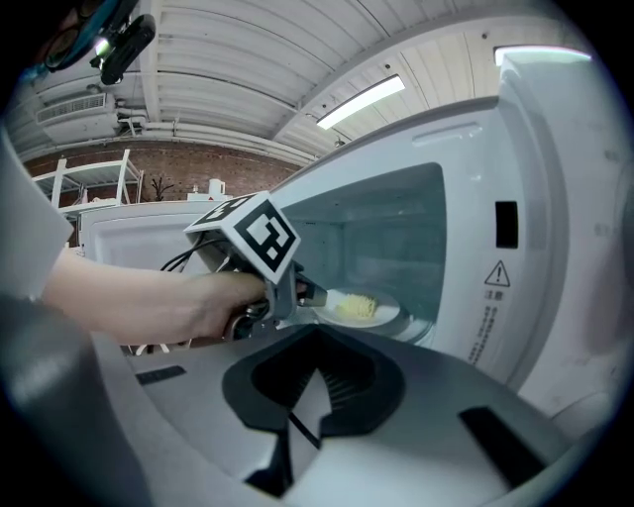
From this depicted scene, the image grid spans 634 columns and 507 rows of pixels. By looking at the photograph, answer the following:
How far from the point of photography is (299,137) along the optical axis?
7.372 feet

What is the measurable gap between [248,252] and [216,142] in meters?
2.542

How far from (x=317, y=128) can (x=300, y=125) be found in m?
0.281

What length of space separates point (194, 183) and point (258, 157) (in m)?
1.106

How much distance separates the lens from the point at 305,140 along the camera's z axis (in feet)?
7.680

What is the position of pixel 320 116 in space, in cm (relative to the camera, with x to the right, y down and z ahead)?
(4.0, -194.9, 174.9)

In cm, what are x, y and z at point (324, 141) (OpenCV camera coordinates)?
(12.4, -200.9, 240.1)

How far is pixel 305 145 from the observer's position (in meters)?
2.507

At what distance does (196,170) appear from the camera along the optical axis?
163.2cm

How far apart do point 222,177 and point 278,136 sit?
42.22 inches

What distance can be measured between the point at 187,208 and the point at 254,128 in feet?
8.836

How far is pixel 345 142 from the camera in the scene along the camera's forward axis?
7.936 ft

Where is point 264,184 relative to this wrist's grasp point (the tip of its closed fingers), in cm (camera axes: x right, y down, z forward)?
(-88.8, -116.4, 223.9)

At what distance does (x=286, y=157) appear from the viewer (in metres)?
2.417

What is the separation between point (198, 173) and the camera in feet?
5.446

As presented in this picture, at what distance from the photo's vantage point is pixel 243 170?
2077mm

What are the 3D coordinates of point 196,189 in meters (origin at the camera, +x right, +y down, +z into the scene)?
(-1.375, -0.687, 1.358)

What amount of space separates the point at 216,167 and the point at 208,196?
0.859 meters

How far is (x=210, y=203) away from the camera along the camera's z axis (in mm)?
199
